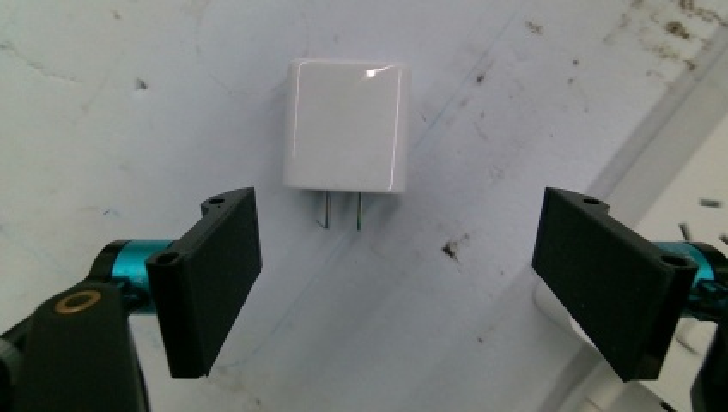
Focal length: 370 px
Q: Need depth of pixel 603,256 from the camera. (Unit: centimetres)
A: 8.1 cm.
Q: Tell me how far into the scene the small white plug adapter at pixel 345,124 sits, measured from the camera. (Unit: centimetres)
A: 13.4 cm.
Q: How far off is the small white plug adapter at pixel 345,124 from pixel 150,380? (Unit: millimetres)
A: 143 mm.
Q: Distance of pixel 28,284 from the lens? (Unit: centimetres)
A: 16.4 cm.
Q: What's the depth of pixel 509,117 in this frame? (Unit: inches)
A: 6.4 in.
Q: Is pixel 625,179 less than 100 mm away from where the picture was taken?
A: No.
